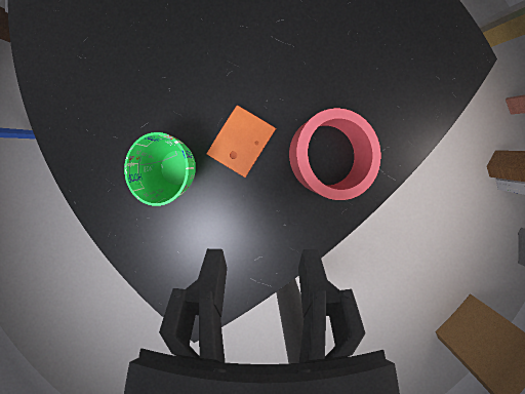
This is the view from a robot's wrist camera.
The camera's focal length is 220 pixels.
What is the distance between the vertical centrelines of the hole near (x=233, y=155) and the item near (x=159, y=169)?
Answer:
Approximately 7.4 centimetres.
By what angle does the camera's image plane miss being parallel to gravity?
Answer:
Approximately 81 deg.
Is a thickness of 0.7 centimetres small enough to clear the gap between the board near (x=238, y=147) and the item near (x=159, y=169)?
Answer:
Yes.
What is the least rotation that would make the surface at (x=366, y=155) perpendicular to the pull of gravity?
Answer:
Approximately 90 deg.
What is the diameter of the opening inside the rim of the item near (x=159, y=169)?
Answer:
Approximately 6.7 centimetres.
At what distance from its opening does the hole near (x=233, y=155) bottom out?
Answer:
Approximately 0.5 centimetres.
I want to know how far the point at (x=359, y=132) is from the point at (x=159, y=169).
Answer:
Approximately 24.5 centimetres.
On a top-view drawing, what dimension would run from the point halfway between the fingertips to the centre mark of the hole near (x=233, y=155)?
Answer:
Approximately 7.5 centimetres.
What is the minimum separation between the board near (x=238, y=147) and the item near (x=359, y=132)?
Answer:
Approximately 2.3 centimetres.
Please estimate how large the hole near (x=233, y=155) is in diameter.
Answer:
Approximately 0.9 centimetres.
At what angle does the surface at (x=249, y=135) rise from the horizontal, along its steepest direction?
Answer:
Approximately 1 deg.
